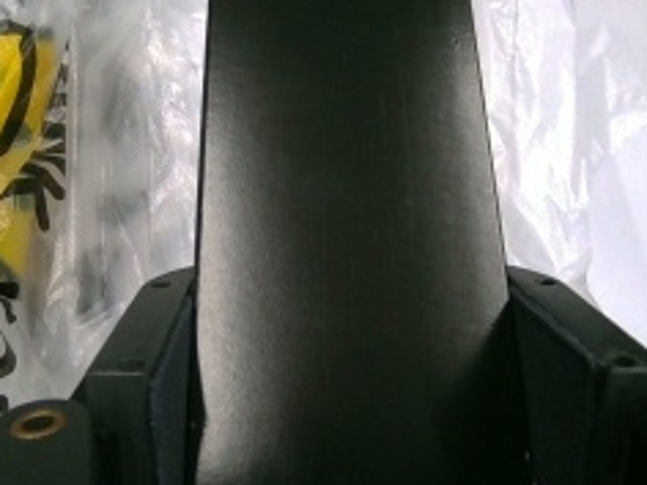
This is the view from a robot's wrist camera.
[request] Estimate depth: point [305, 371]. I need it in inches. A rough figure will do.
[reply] approx. 3 in
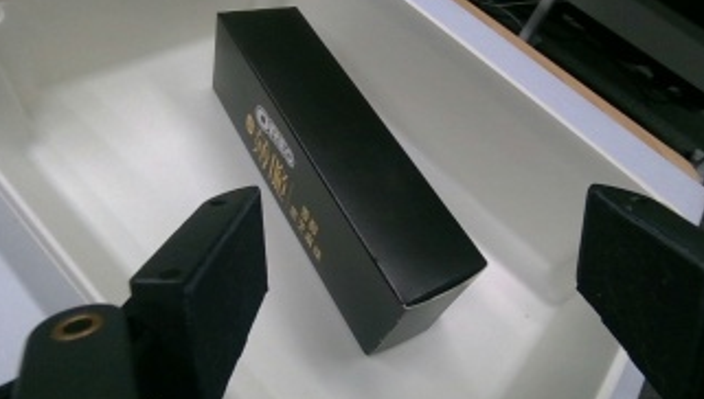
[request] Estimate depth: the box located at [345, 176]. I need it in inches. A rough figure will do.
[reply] approx. 8 in
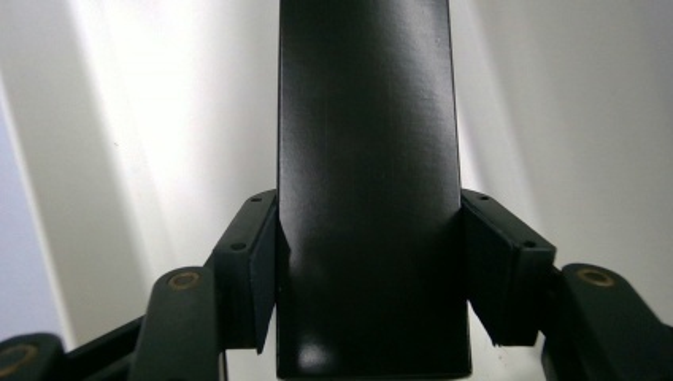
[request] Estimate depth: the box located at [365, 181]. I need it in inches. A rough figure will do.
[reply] approx. 3 in
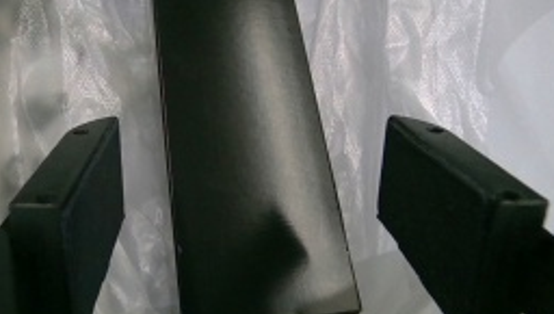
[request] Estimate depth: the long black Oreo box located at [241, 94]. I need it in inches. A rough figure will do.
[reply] approx. 6 in
